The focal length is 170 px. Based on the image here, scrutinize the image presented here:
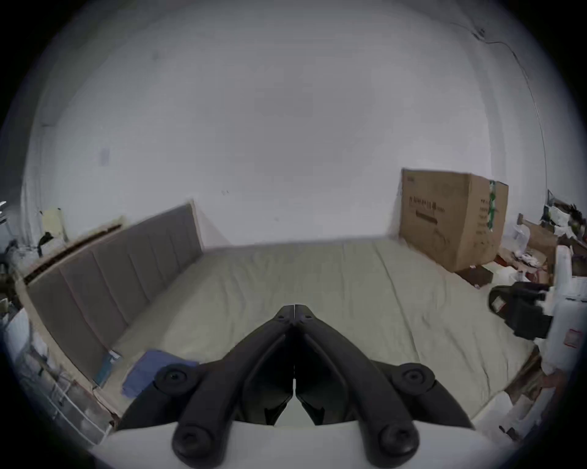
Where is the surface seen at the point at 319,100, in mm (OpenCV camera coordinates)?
(163, -874, 897)

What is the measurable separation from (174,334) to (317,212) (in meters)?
1.036

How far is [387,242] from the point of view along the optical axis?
3.461 feet

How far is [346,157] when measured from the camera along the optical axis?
103.2 centimetres

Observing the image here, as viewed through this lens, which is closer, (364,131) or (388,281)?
(388,281)

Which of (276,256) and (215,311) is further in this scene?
(276,256)

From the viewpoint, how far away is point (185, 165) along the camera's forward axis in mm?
1019

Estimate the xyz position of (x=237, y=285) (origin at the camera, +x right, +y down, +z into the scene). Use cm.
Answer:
(-25.3, 22.6, 73.5)

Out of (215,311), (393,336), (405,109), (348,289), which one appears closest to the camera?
(393,336)

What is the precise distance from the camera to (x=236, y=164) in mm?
1038

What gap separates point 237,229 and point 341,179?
785mm

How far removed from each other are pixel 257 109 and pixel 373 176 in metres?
0.890

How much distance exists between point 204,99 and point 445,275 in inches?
70.56

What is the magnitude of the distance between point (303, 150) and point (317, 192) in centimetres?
28.5

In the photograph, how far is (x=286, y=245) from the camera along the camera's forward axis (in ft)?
3.792

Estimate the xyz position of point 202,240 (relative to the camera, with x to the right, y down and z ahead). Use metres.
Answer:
(-0.693, 0.039, 1.203)

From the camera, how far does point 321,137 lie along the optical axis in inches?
38.93

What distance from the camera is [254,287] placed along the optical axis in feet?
2.364

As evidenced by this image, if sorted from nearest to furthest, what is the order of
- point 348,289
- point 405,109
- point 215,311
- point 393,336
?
1. point 393,336
2. point 215,311
3. point 348,289
4. point 405,109

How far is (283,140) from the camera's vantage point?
39.20 inches

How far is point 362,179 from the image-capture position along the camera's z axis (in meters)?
1.080

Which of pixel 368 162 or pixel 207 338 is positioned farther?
pixel 368 162

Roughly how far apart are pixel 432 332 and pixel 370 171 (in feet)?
3.338
